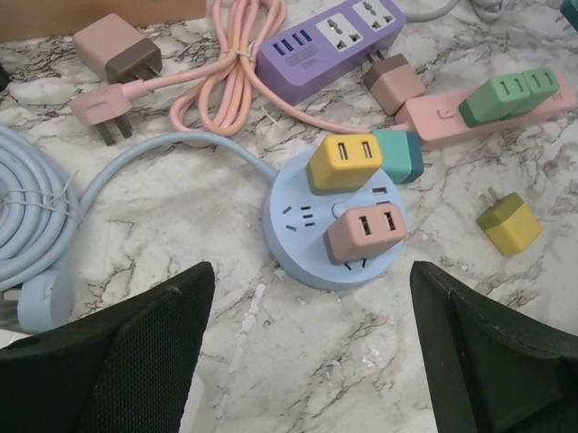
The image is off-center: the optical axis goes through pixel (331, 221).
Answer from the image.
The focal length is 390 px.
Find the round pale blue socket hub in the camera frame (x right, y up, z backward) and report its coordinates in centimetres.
[-2.7, -0.4, -27.6]

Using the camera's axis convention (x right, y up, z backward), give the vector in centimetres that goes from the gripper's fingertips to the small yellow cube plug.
[16.5, 1.5, -19.7]

